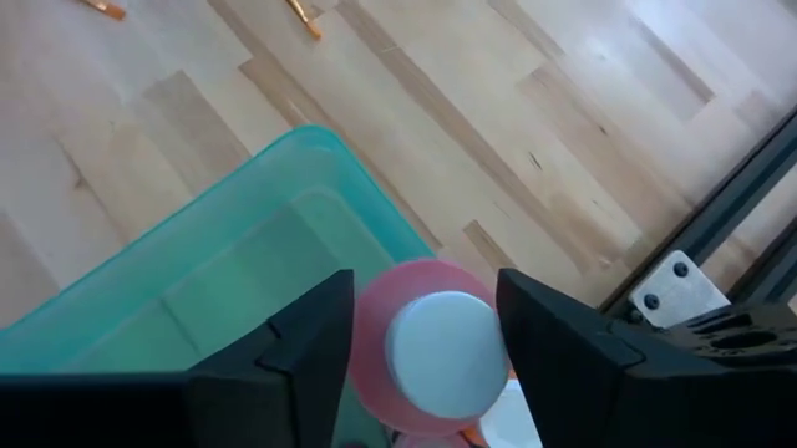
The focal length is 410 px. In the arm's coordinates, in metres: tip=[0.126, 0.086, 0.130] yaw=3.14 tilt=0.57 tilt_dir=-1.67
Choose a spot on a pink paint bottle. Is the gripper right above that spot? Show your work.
Pink paint bottle: at (372, 372)
Spot straight below the gripper: (435, 289)
Error right in the image ≈ -0.017 m
Error up in the image ≈ -0.021 m
Image right, in the arm's axes = (cos(yaw), sin(yaw)) = (cos(3.14), sin(3.14)) = (-1.000, 0.002)
Image up, in the arm's axes = (-sin(yaw), cos(yaw)) = (-0.002, -1.000)
Move = error right × image right + error up × image up = -0.017 × (-1.000, 0.002) + (-0.021) × (-0.002, -1.000) = (0.017, 0.021) m
Goal = tip + move = (0.126, 0.086) + (0.017, 0.021) = (0.143, 0.107) m
Length of the move = √(0.017² + 0.021²) = 0.027 m
Lined up (within 0.02 m)? 0.027 ≥ 0.02, so no
